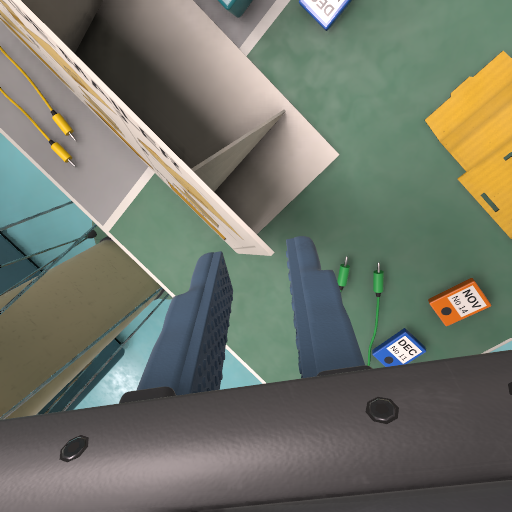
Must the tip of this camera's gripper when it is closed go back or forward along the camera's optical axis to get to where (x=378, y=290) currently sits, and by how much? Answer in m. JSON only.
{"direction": "forward", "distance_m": 0.336}

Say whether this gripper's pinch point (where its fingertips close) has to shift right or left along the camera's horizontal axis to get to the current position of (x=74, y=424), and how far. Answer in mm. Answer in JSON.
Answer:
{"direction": "left", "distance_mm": 34}

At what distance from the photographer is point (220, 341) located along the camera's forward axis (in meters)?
0.121

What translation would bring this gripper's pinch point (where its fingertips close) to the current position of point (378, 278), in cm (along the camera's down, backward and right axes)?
(2.5, -33.0, 15.9)

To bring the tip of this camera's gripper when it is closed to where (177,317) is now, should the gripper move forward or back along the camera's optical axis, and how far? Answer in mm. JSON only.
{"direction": "back", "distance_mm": 41}

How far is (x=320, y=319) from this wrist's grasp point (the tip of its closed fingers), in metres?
0.060

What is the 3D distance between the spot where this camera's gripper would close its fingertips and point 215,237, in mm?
386

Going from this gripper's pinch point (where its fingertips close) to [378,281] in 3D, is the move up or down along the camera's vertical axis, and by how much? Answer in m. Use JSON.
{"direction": "down", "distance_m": 0.030}

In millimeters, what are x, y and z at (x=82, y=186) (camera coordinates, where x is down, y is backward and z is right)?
(-105, -555, -261)

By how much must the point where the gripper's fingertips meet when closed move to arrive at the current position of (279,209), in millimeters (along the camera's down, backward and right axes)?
(-66, -338, 30)

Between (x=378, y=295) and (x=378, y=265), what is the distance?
43 mm

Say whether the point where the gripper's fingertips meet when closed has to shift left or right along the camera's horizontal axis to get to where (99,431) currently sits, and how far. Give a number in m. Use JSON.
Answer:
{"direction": "left", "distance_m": 0.028}

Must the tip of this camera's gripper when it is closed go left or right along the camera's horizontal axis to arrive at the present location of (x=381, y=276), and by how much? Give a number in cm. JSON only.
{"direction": "right", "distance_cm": 16.3}

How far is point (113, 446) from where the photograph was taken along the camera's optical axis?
2.37 inches

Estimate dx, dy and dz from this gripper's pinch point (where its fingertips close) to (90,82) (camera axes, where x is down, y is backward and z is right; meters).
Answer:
(-0.116, -0.086, -0.108)

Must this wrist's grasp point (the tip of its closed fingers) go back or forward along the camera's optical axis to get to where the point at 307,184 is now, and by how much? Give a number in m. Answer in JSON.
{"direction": "forward", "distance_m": 0.317}

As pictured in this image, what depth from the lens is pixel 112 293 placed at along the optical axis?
111.5cm

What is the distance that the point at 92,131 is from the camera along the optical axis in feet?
1.699
